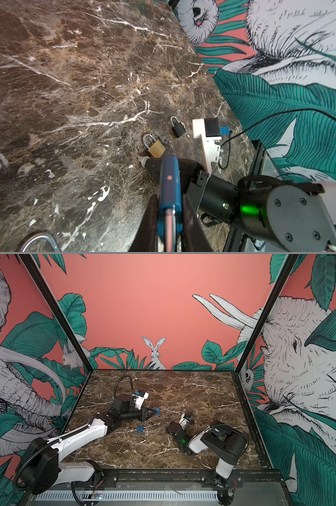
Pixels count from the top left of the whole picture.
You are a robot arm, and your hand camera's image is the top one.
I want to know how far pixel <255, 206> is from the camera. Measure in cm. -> 16.4cm
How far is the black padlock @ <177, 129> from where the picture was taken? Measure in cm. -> 35.0cm
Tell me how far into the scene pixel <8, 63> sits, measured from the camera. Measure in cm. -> 20.4cm
